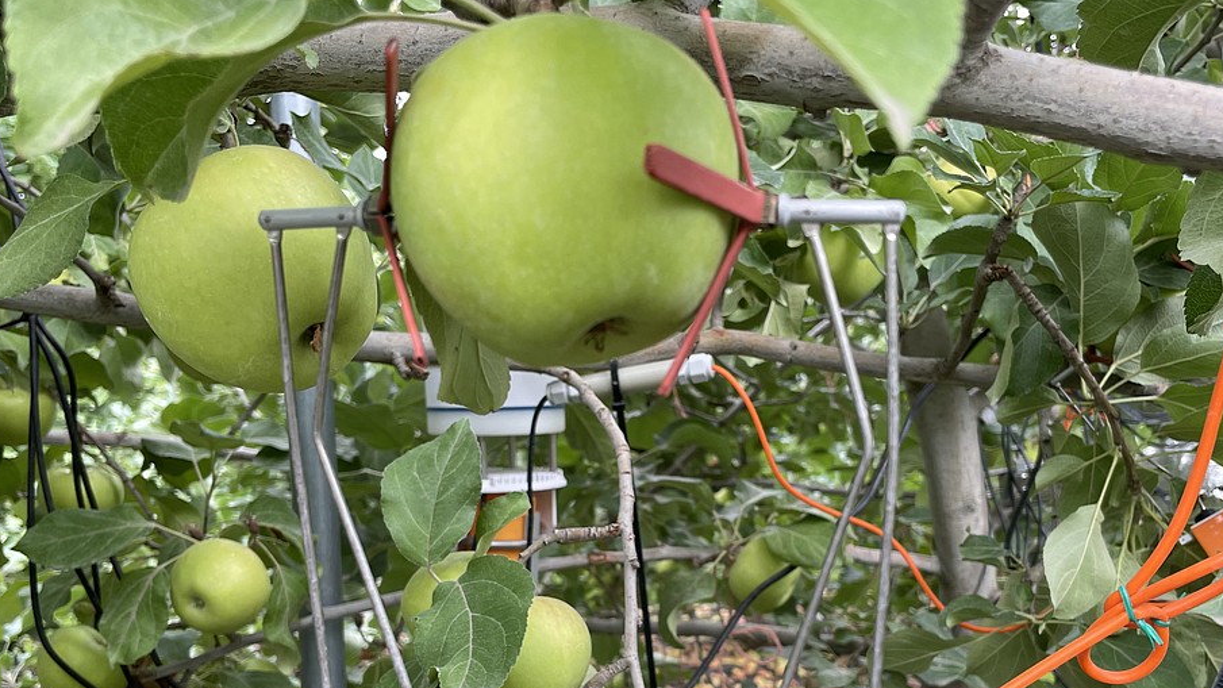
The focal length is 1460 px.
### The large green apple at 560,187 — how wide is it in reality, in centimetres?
roughly 6.6 cm

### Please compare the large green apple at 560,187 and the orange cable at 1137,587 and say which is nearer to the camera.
The large green apple, it seems.

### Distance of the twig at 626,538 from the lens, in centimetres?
The camera is 40.9 cm from the twig at 626,538.

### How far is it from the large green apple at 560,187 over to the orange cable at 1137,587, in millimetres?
Just about 231 mm.

